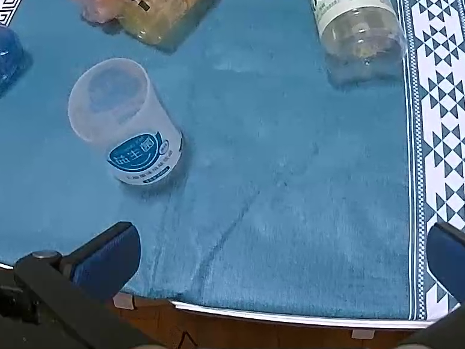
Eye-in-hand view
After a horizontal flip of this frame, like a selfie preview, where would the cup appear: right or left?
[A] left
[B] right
B

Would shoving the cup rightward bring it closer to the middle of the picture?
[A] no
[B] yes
B

